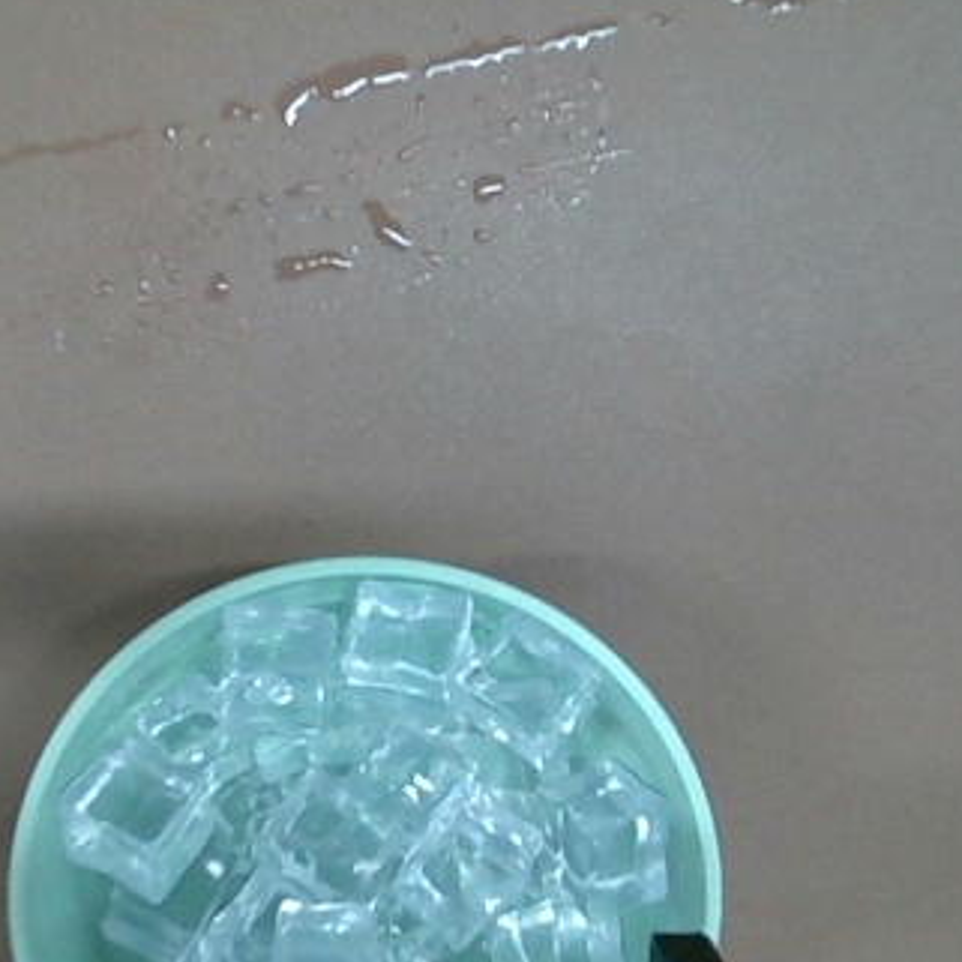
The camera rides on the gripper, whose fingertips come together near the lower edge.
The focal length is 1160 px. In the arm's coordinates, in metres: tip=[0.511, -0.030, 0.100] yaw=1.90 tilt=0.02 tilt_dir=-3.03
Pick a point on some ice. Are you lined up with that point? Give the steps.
Ice: at (361, 849)
Spot straight below the gripper: (325, 798)
Offset right in the picture ≈ 0.007 m
Offset up in the picture ≈ -0.012 m
Picture right, in the arm's axes = (cos(yaw), sin(yaw)) = (cos(1.90), sin(1.90)) = (-0.323, 0.946)
Picture up, in the arm's axes = (-sin(yaw), cos(yaw)) = (-0.946, -0.323)
Move = offset right × picture right + offset up × picture up = 0.007 × (-0.323, 0.946) + (-0.012) × (-0.946, -0.323) = (0.009, 0.010) m
New position = tip + move = (0.511, -0.030) + (0.009, 0.010) = (0.520, -0.020) m
Distance to move = √(0.009² + 0.010²) = 0.013 m
Lined up (within 0.02 m)? 0.013 < 0.02, so yes
